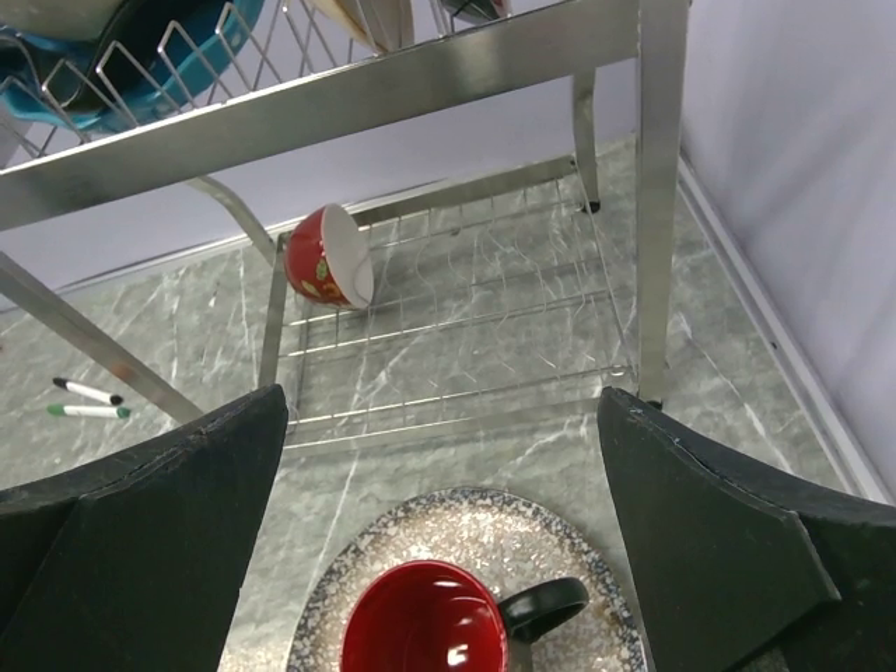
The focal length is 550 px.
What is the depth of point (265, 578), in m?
0.498
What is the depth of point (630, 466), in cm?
12.2
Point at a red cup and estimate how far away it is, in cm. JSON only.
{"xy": [427, 616], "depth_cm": 42.4}
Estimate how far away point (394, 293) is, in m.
0.650
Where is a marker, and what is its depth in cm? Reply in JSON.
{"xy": [91, 392], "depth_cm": 67.7}
